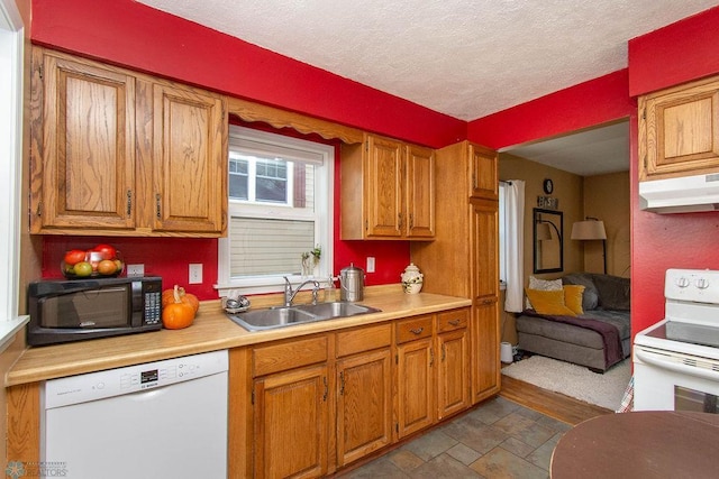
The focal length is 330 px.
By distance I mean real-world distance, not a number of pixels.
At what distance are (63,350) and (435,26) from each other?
2.35 m

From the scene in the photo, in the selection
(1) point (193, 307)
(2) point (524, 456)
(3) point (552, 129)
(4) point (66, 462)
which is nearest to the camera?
(4) point (66, 462)

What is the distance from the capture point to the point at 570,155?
4.31m

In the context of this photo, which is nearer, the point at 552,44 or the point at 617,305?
the point at 552,44

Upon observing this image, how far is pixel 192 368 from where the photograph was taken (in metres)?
1.44

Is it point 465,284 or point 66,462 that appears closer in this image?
point 66,462

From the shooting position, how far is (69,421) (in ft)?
4.00

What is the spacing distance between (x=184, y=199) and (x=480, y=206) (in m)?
2.15

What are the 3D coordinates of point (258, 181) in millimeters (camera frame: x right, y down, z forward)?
(-716, -416, 2385)

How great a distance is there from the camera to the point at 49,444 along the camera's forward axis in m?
1.19

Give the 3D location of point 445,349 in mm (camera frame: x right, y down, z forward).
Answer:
(627, 803, 2441)

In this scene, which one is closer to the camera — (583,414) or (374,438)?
(374,438)

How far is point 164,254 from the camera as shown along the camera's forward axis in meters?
1.94

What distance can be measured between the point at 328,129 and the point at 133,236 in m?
1.36

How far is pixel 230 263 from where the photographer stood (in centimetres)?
224

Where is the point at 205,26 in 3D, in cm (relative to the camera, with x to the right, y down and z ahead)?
(-85, -118, 185)

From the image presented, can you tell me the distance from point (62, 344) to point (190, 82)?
1.39m

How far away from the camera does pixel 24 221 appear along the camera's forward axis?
1.35 m

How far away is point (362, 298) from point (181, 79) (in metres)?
1.81

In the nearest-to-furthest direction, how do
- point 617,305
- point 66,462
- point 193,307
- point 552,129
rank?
point 66,462
point 193,307
point 552,129
point 617,305

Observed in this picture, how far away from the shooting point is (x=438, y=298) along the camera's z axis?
2.65 meters

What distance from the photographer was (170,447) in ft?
4.59

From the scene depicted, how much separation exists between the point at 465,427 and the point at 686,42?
2708mm
